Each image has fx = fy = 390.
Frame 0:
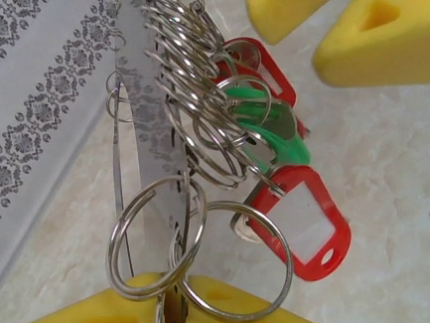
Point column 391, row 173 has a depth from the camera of 366 mm.
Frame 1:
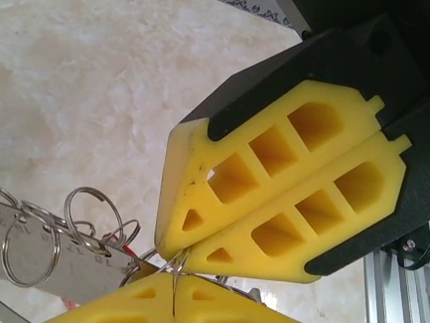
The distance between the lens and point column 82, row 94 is 429 mm.
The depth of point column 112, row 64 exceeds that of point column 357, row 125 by 375 mm.
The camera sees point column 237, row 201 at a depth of 97 mm.
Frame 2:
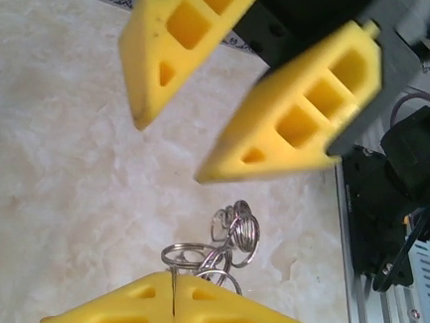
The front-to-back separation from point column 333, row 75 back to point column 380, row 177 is 367 mm.
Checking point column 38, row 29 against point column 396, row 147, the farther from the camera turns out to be point column 38, row 29.
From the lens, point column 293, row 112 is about 116 mm away.
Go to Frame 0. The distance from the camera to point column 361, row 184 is 373 mm.
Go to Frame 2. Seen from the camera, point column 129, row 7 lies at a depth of 695 mm.
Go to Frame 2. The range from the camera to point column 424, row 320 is 452 mm.
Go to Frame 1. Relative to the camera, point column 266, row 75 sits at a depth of 90 mm.
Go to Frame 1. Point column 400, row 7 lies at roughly 93 mm from the camera.
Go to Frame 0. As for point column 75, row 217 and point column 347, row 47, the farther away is point column 75, row 217.
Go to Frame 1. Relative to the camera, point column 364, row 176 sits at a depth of 100 mm.
